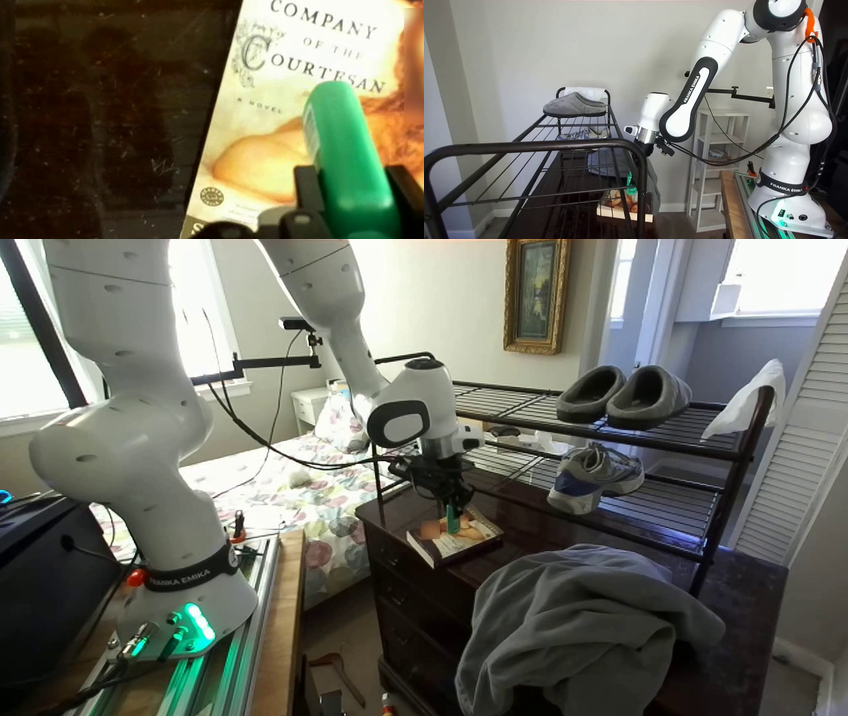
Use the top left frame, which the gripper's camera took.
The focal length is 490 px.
Prompt: Work out how far pixel (398, 175) is from the camera's viewpoint. In mm, please.
Response: approximately 152 mm

Prompt: Depth of the paperback book at (327, 29) from the viewer? In mm, please.
Response: approximately 207 mm

Prompt: Distance of the green bottle at (345, 135) from the lens? In mm, please.
Response: approximately 160 mm

Prompt: I want to know how far pixel (294, 11) is from the camera. In mm, please.
Response: approximately 205 mm

Prompt: camera to pixel (258, 13) distance pls
In mm, please.
Response: approximately 208 mm

Prompt: Is pixel (159, 228) set back farther from the camera than pixel (230, 81)?
Response: yep

Prompt: How far from the camera would you say pixel (158, 110) is? In mm, please.
Response: approximately 262 mm

Prompt: If you measured straight from the paperback book at (327, 29) to the green bottle at (345, 135) with a ruler, what would you get? In mm, please.
Response: approximately 64 mm

